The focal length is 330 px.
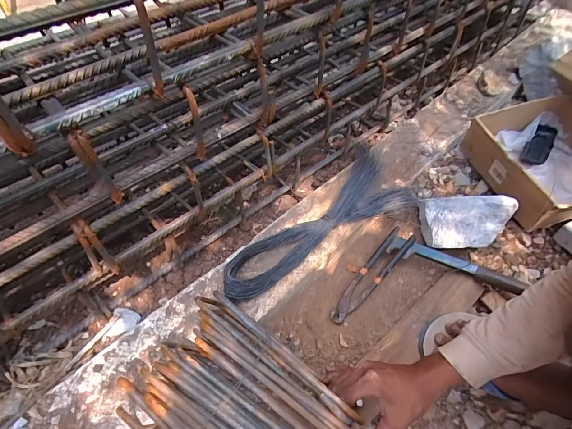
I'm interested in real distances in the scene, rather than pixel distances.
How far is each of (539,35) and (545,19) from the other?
0.892 ft

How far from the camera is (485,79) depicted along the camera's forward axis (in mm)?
974

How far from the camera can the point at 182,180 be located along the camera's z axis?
436 millimetres

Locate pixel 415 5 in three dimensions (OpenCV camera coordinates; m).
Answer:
(0.277, -0.449, 0.707)

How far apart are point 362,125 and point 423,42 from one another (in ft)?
0.694

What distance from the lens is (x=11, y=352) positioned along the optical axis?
50.5cm

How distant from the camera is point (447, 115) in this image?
33.48 inches

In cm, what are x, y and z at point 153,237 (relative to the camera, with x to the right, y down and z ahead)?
(-19.1, 3.4, 47.6)

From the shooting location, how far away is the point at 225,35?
40.7 cm

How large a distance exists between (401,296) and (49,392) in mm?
590

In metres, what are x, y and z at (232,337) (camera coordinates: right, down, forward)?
(-0.066, 0.152, 0.407)

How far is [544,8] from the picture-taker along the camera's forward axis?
4.332 feet

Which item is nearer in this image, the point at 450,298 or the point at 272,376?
the point at 272,376

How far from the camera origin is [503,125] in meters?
0.797

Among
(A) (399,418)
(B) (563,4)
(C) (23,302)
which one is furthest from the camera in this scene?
(B) (563,4)

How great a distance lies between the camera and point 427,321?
0.564 metres

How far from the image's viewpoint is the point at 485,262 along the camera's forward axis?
656 millimetres

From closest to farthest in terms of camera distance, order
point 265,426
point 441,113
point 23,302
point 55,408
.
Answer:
point 265,426, point 55,408, point 23,302, point 441,113

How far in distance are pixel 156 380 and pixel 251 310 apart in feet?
0.645

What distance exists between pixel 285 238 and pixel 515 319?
13.80 inches

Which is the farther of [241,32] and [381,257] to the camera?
[381,257]

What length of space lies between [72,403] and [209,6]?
0.576m

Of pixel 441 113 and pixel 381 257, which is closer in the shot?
pixel 381 257
